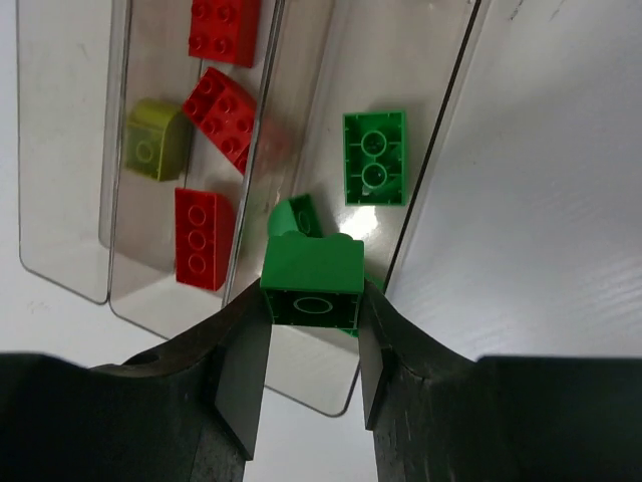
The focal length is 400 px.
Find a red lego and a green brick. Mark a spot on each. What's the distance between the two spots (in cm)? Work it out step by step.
Red lego: at (224, 29), depth ~ 21.6 cm
Green brick: at (375, 138), depth ~ 20.2 cm
Offset across the image ~ 10.4 cm
Depth offset = 21.6 - 20.2 = 1.4 cm
Total distance = sqrt(offset across the image**2 + depth offset**2) = sqrt(10.4**2 + 1.4**2) = 10.5 cm
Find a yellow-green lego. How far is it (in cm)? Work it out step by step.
Pixel: (158, 131)
Edges: (153, 178), (162, 100)
Apparent size = sqrt((162 - 153)**2 + (178 - 100)**2) = 79 px
True size ~ 5.0 cm
Depth = focal length * true size / apparent size = 400 * 5.0 / 79 = 25.3 cm
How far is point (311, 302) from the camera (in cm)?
14.4
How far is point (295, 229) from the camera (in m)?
0.214
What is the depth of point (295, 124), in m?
0.220
